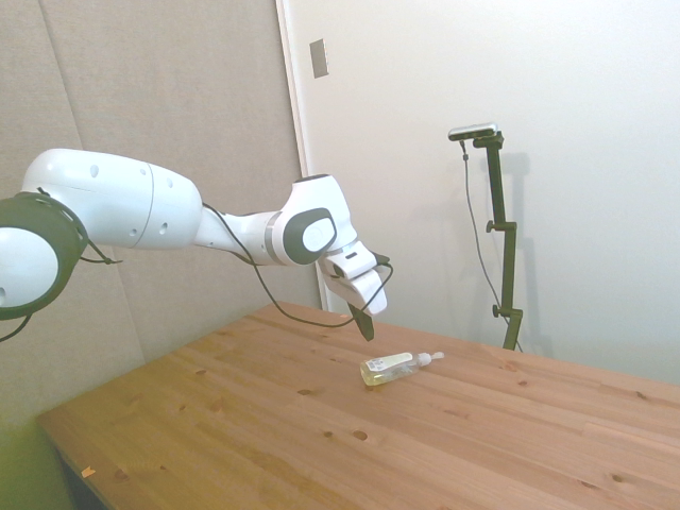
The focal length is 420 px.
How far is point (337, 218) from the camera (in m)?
0.730
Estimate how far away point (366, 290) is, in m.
0.722
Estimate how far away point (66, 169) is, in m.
0.435
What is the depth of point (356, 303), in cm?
77.8
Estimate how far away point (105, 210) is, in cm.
45.8
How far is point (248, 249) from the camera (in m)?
0.727
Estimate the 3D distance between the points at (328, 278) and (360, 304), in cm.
13.1
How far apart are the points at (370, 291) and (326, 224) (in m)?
0.138
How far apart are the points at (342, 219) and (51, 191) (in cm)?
42.9
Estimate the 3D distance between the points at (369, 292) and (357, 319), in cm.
13.5
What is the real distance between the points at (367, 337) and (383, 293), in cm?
15.0
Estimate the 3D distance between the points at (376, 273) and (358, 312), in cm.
11.9
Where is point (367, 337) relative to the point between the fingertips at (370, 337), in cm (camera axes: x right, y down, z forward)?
-0.7, -0.3, -1.4
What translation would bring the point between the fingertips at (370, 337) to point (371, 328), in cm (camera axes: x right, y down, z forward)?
0.1, -2.0, -1.6
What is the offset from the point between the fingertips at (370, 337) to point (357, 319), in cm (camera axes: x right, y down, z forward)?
-2.7, -3.9, -1.8
